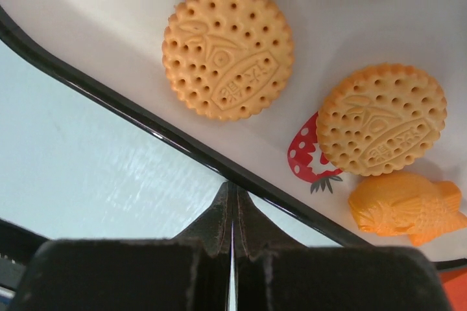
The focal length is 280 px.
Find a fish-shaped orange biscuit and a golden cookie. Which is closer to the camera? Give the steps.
Fish-shaped orange biscuit: at (402, 204), depth ≈ 12.7 cm
Golden cookie: at (226, 43), depth ≈ 9.7 cm
Comparison: 9.7 < 12.7
Answer: golden cookie
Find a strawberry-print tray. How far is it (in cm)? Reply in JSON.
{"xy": [91, 40], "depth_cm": 11.1}
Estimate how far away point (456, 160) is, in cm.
13.3
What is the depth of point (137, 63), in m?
0.115
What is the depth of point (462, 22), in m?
0.102
